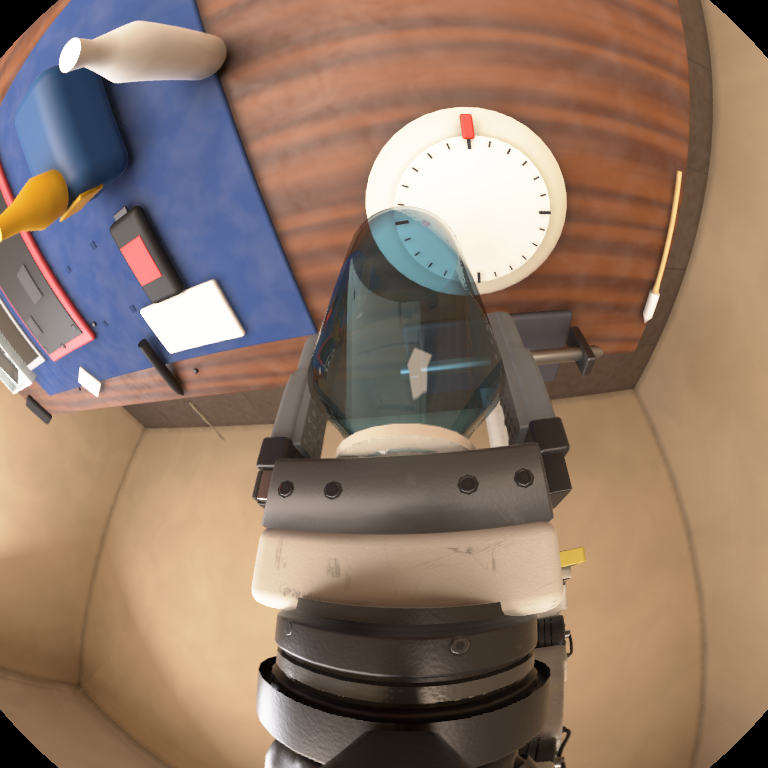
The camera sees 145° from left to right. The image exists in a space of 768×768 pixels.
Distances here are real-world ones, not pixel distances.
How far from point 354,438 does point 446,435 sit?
22mm

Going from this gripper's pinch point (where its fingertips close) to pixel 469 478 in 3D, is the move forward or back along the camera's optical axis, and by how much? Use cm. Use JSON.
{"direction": "back", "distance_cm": 6.5}

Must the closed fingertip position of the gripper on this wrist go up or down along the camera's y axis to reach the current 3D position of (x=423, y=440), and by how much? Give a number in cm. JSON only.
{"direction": "down", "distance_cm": 3.4}

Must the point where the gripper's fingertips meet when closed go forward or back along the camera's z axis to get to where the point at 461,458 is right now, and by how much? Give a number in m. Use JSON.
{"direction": "back", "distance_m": 0.061}

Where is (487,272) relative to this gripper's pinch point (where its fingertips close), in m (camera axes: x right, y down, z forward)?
(0.091, -0.089, 0.145)

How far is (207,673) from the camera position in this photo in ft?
2.899

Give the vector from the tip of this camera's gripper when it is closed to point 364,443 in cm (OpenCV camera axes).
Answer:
(-1.5, 3.5, -5.8)

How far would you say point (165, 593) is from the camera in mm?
1216

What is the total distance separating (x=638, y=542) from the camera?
0.970 m

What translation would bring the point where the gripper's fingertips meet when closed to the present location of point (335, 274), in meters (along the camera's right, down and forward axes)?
(-0.064, -0.100, 0.189)

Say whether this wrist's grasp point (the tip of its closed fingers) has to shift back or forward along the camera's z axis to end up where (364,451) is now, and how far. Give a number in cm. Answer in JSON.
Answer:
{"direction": "back", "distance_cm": 5.5}

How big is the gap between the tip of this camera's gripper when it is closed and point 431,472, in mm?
74

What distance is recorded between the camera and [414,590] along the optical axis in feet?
0.163

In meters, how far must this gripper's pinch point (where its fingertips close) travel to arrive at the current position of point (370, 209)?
0.182

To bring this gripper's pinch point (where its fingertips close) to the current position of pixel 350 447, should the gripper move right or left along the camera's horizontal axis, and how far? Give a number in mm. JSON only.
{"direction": "left", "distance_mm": 18}

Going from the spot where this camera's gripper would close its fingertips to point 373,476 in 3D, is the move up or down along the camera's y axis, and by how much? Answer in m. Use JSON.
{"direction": "down", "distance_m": 0.042}

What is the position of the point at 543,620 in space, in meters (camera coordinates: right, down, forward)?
(0.301, 0.446, 0.393)

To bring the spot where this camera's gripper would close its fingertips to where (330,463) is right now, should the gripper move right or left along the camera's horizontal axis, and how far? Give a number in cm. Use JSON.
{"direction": "left", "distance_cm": 2.4}
